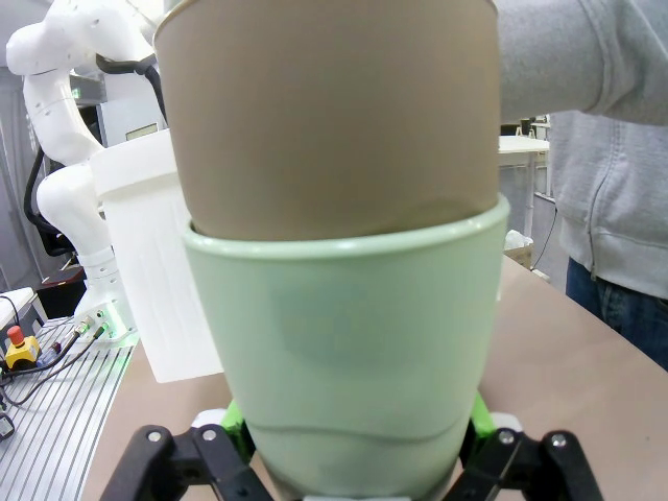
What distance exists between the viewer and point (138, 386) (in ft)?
1.290

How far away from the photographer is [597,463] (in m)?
0.217

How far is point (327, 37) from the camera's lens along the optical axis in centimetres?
5.0

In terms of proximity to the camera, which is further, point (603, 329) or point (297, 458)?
point (603, 329)

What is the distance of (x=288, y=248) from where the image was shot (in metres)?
0.061

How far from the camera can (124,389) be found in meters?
0.388

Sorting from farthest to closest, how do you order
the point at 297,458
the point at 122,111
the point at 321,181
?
the point at 122,111
the point at 297,458
the point at 321,181

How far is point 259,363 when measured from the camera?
0.244ft

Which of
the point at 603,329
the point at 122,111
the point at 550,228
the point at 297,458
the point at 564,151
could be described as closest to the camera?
the point at 297,458

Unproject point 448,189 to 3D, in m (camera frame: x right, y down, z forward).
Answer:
(0.020, -0.013, 0.063)

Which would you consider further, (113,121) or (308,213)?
(113,121)

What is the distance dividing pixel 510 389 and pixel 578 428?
0.266ft

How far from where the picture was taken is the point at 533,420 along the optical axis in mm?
280

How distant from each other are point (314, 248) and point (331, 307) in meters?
0.011

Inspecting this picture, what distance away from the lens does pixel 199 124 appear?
0.202ft

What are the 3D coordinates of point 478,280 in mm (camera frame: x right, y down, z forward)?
(28, 4, 70)

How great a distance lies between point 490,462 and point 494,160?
72mm

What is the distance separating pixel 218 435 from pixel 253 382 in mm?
27

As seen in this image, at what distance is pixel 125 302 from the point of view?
755mm

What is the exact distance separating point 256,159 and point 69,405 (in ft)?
2.487

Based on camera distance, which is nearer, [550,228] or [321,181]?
[321,181]

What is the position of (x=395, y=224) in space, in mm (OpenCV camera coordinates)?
(10, -6, 62)

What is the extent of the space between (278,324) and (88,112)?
5251mm
